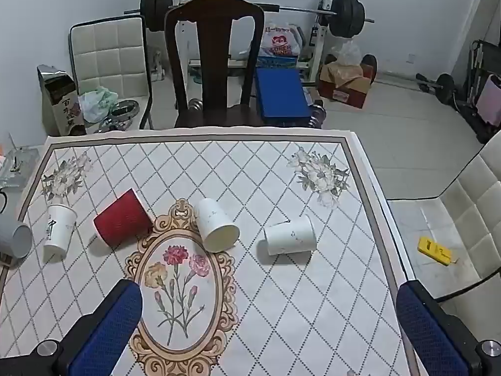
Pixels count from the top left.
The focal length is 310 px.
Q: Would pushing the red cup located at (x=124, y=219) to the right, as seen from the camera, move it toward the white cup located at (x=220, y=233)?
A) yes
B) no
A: A
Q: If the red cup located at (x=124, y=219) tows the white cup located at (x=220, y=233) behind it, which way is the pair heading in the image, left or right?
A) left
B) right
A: A
